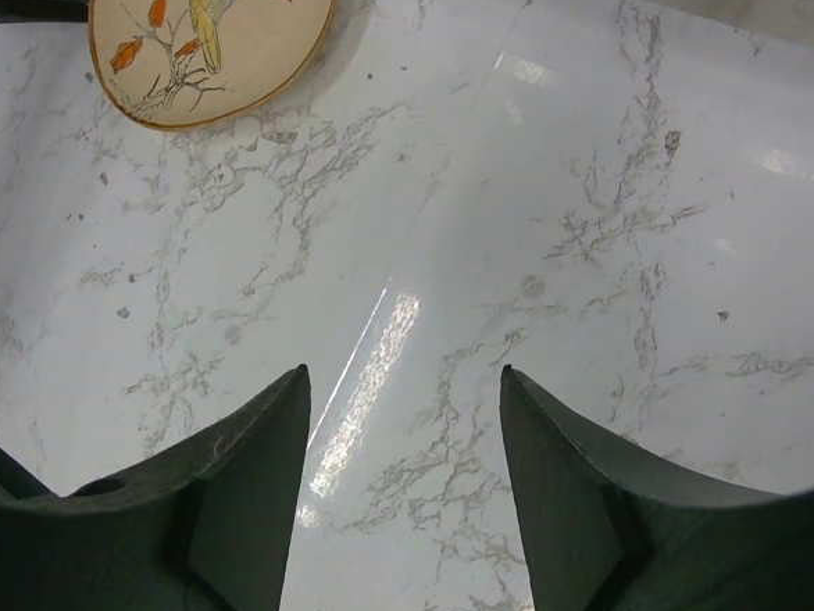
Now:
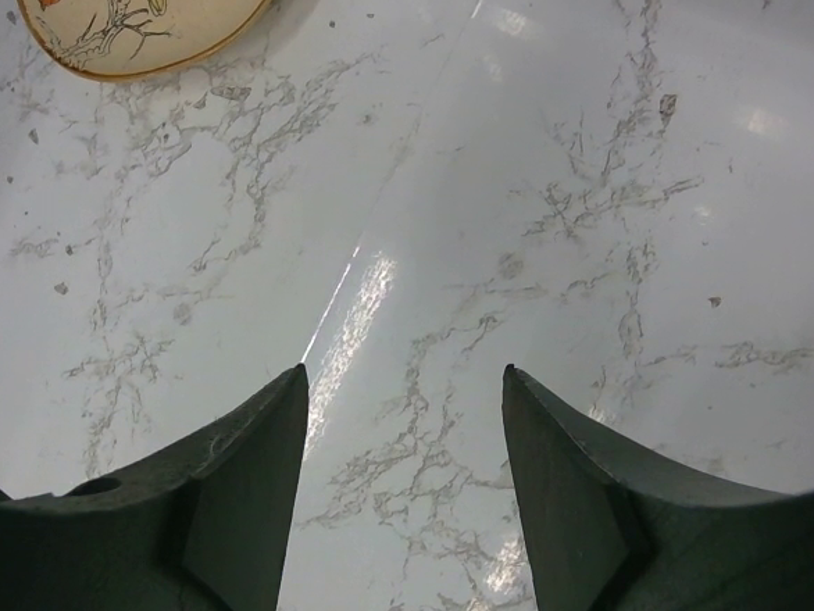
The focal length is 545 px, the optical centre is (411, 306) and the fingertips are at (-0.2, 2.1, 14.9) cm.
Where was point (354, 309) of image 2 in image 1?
[390, 327]
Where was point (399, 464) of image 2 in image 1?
[431, 471]
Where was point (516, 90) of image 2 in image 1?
[534, 130]
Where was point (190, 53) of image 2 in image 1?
[243, 104]
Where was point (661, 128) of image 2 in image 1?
[667, 161]
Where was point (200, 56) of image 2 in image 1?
[252, 106]
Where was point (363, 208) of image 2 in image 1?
[398, 237]
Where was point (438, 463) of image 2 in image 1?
[468, 469]
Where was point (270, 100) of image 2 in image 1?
[314, 143]
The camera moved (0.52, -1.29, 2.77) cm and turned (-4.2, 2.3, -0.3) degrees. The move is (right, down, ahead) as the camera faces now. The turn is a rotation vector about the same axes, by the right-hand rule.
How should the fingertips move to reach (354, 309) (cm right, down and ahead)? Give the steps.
In image 1: (390, 327)
Lens distortion: small
Corrected for the turn = (390, 327) rotated by (4.2, -2.3, 0.3) degrees = (368, 287)
Shift in y = 287 - 309 = -22 px
Pixels from centre = 287 - 306 = -19 px
Depth = (focal length * move down - pixels from centre * move ahead) / shift = (545 * (-1.29) - (-19) * 2.77) / (-22) = (-703.05 - (-52.63)) / (-22) = -650.42 / (-22) = 29.6 cm
Right of the camera = (x - centre x) * depth / focal length = (354 - 411) * 29.6 / 545 = -3.1 cm
Down from the camera = (y - centre y) * depth / focal length = (309 - 306) * 29.6 / 545 = 0.2 cm
From the fingertips = (right, down, depth) - fingertips = (-3.1, 0.2, 29.6) - (-0.2, 2.1, 14.9) = (-2.9, -1.9, 14.7) cm
Between the fingers? no
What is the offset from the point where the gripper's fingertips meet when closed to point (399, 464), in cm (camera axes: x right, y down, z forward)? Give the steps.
In image 1: (431, 471)
Lens distortion: small
Corrected for the turn = (431, 471) rotated by (4.2, -2.3, 0.3) degrees = (408, 428)
Shift in y = 428 - 464 = -36 px
Pixels from centre = 428 - 306 = 122 px
Depth = (focal length * move down - pixels from centre * move ahead) / shift = (545 * (-1.29) - 122 * 2.77) / (-36) = (-703.05 - 337.94) / (-36) = -1040.99 / (-36) = 28.9 cm
Right of the camera = (x - centre x) * depth / focal length = (399 - 411) * 28.9 / 545 = -0.6 cm
Down from the camera = (y - centre y) * depth / focal length = (464 - 306) * 28.9 / 545 = 8.4 cm
From the fingertips = (right, down, depth) - fingertips = (-0.6, 8.4, 28.9) - (-0.2, 2.1, 14.9) = (-0.4, 6.3, 14.0) cm
Between the fingers? no
